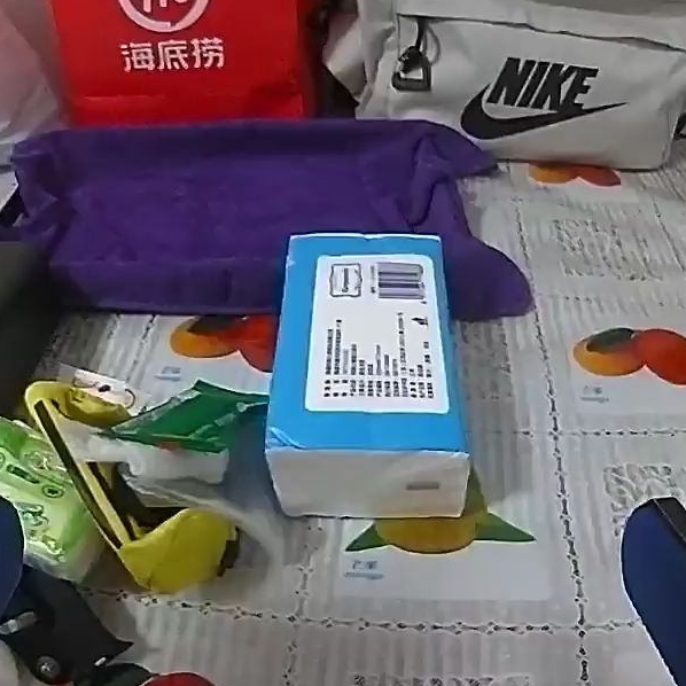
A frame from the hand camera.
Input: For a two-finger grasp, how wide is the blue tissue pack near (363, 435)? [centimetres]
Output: 8.6
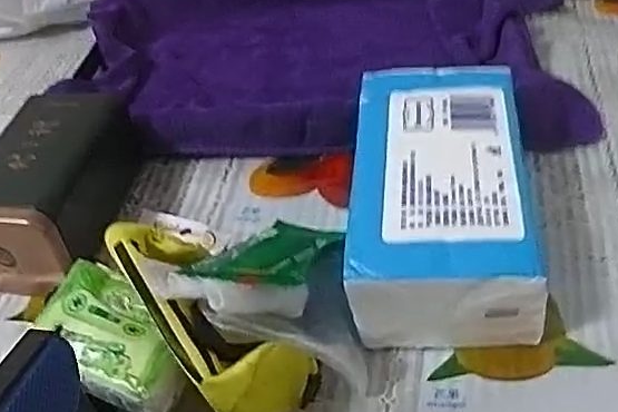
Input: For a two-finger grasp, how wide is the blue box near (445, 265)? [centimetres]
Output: 8.8
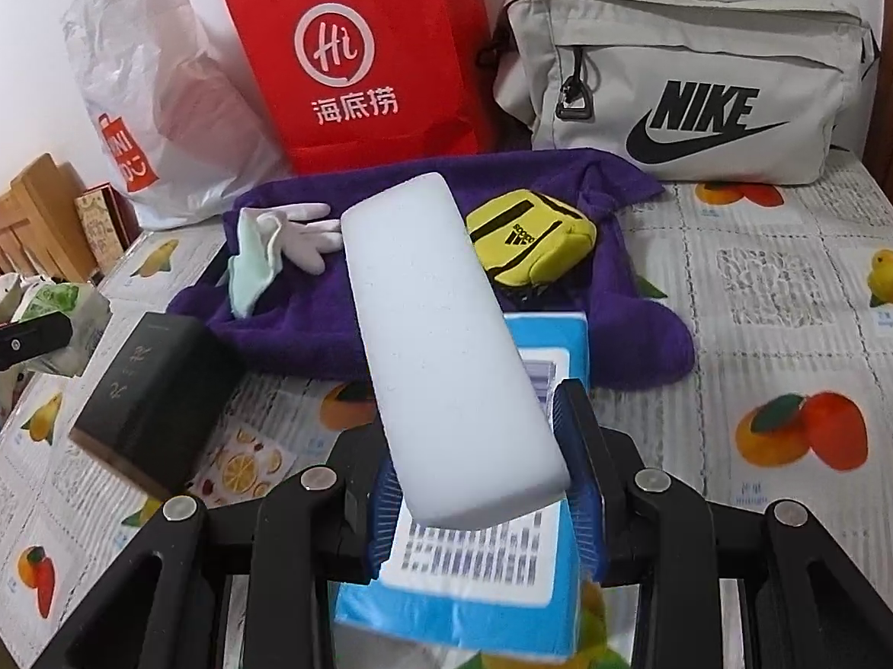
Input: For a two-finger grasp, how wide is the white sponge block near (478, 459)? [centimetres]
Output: 3.0
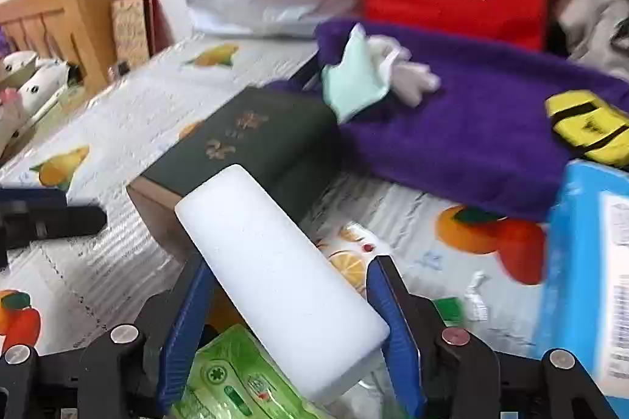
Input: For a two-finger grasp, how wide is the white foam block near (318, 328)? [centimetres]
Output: 2.9
